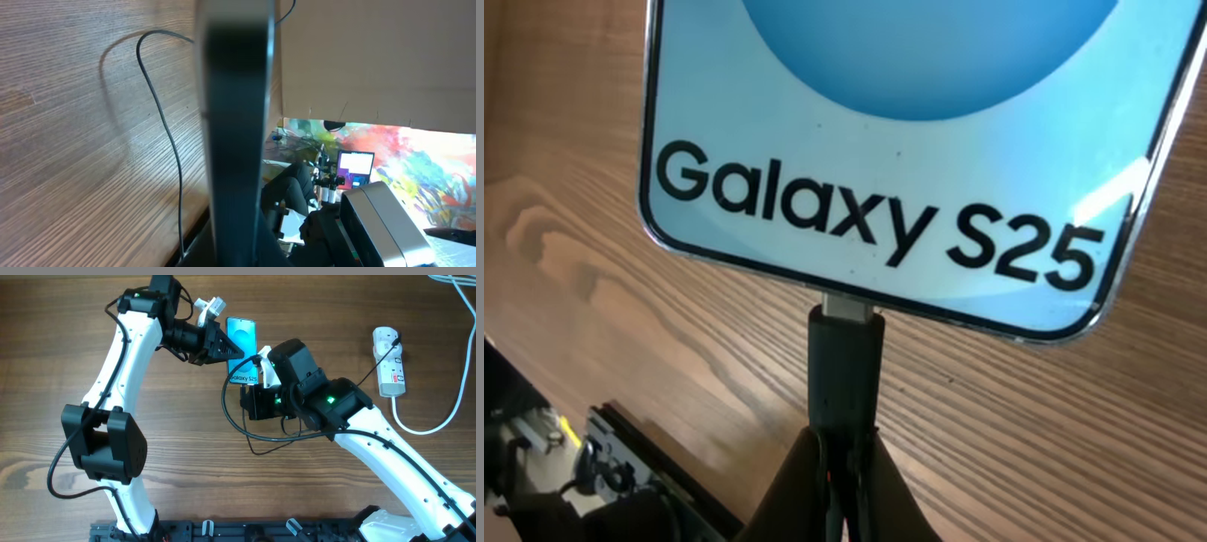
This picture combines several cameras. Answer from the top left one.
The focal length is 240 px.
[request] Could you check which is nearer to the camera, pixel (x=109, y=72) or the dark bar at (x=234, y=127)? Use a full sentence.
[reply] Pixel (x=109, y=72) and the dark bar at (x=234, y=127) differ in depth, and the closer of them is the dark bar at (x=234, y=127).
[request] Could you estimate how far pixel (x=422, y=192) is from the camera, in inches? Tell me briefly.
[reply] Along the camera's viewing axis, pixel (x=422, y=192) is 92.3 in out.
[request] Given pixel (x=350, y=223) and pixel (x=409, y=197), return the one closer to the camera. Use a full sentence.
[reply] Of the two, pixel (x=350, y=223) and pixel (x=409, y=197), the one nearest the camera is pixel (x=350, y=223).
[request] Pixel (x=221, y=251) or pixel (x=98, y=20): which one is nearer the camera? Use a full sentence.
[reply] Between pixel (x=221, y=251) and pixel (x=98, y=20), the one closer to the camera is pixel (x=221, y=251).
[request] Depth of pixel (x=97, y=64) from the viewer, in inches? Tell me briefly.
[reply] From the lens, pixel (x=97, y=64) is about 10.8 in away.
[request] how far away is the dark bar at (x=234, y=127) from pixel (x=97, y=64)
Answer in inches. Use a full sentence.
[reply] Taking depth into account, pixel (x=97, y=64) and the dark bar at (x=234, y=127) are 11.5 in apart.
